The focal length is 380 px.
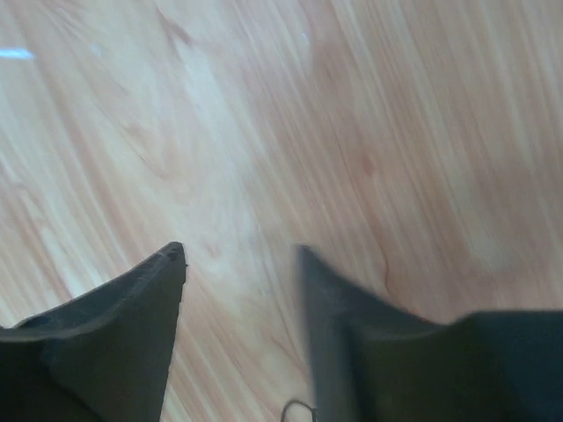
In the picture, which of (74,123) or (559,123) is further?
(74,123)

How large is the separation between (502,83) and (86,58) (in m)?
0.20

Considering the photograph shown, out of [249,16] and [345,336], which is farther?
[249,16]

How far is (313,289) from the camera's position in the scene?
0.335 feet

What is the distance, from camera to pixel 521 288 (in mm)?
179

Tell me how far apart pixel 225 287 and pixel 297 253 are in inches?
1.79

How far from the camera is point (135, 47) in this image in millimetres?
181

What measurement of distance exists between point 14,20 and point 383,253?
226 mm

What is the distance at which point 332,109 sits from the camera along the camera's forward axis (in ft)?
0.57

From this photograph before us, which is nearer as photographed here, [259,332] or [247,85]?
[247,85]

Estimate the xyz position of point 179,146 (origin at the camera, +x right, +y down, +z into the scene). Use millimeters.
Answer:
(-52, -33, 190)

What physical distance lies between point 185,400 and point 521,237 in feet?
0.67

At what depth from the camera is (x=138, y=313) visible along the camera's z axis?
0.09 m

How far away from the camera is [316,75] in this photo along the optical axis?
0.17 metres

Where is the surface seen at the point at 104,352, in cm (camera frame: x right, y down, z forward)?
(-3.3, 2.6, 6.8)

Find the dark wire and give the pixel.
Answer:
[289,404]

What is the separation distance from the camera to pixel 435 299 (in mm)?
187

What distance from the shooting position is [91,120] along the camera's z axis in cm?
19.5
